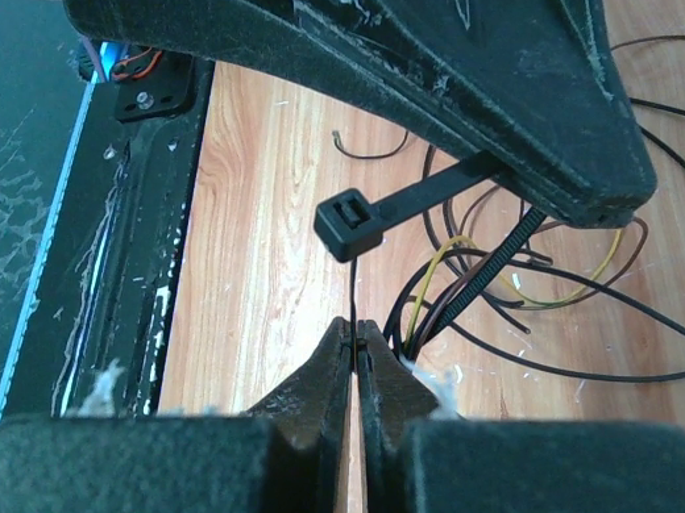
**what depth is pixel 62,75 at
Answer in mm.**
About 481mm.

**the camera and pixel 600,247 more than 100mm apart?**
Yep.

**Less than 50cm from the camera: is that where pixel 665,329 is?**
Yep.

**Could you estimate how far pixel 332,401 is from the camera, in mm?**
About 85mm.

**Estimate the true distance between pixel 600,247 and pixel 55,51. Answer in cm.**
About 51.2cm.

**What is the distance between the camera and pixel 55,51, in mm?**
About 500mm.

